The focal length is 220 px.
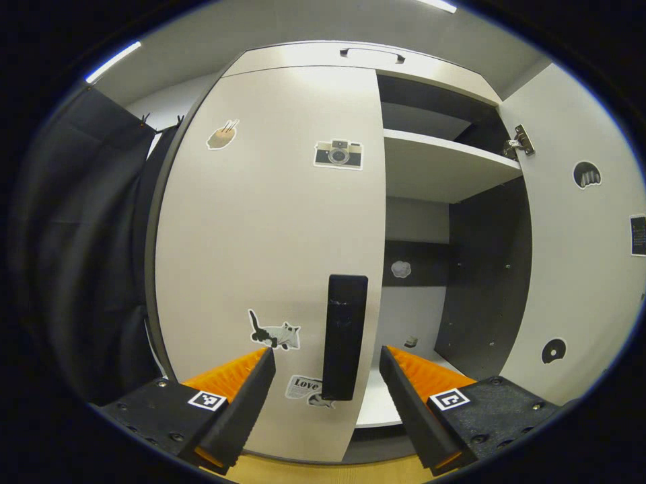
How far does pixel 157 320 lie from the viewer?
0.196 meters

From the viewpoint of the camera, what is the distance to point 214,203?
20.6 cm

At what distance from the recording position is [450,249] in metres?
0.487

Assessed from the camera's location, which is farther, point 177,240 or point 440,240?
point 440,240

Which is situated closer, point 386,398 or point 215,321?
point 215,321

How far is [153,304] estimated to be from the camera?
0.648 ft

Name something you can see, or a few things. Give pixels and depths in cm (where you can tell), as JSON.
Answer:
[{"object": "metal hinge", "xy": [520, 142]}, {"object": "flat pale shelf", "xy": [445, 168], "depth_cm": 28.6}]

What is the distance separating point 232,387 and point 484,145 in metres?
0.525

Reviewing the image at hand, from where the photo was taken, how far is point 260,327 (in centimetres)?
19.6

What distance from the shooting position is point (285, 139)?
0.212 m

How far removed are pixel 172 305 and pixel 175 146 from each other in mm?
231

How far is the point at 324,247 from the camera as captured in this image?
0.660 feet

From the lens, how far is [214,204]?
0.206 meters

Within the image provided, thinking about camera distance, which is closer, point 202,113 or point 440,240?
point 202,113

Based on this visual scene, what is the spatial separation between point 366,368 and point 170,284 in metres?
0.242

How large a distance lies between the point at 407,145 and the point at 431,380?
0.929 ft

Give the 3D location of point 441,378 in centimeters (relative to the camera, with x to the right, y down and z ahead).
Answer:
(6.7, 8.8, 8.5)

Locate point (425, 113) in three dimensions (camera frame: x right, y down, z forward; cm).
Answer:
(20.6, -29.9, 32.9)
